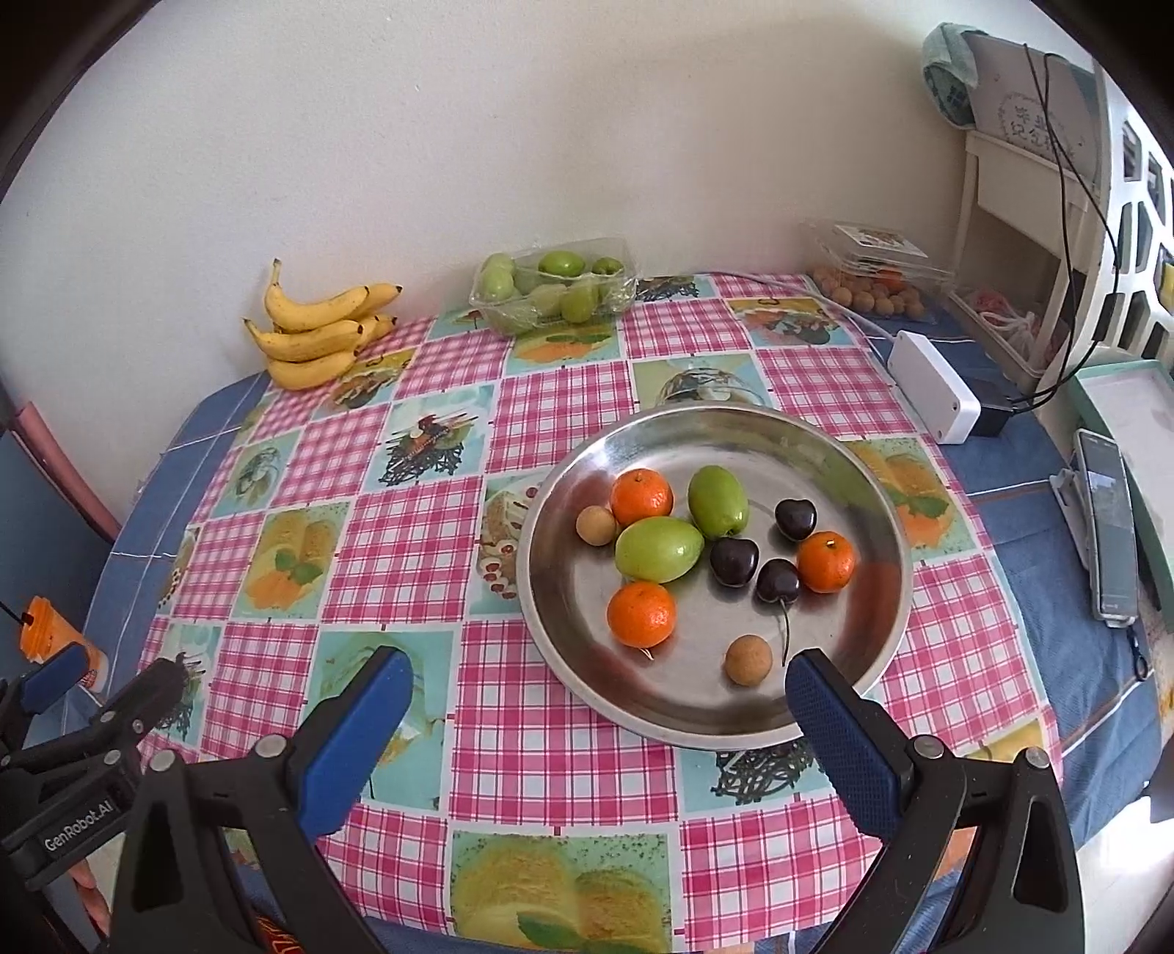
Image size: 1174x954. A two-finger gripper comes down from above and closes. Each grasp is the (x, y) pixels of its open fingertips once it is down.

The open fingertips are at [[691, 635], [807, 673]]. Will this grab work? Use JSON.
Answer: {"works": true}

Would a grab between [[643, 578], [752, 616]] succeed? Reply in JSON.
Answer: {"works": false, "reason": "misses"}

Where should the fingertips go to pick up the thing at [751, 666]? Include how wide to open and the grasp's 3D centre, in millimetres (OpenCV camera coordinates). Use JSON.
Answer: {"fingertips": [[709, 646], [784, 683]], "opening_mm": 48, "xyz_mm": [82, 80, 227]}

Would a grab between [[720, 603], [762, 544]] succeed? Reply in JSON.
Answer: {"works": true}

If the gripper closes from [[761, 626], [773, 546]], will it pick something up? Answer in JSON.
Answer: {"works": true}

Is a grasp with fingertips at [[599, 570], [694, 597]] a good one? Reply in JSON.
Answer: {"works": true}

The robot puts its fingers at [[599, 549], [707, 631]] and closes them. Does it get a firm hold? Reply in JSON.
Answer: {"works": true}

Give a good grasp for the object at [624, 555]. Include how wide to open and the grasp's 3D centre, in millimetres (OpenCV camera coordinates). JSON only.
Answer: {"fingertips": [[594, 572], [699, 604]], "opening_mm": 66, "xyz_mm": [29, 41, 262]}

